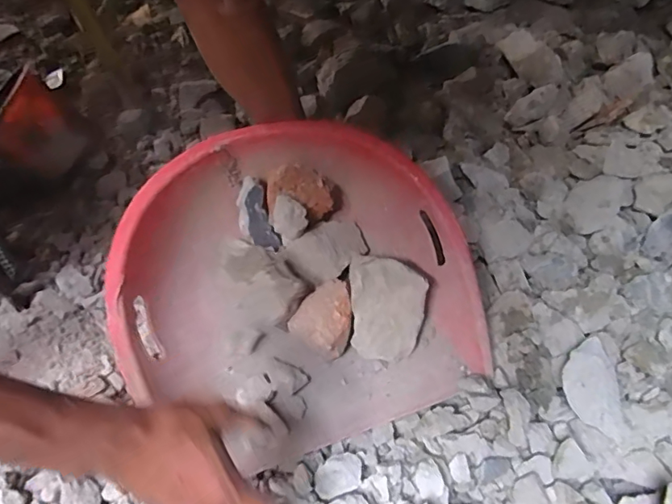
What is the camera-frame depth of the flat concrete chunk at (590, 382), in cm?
58.8
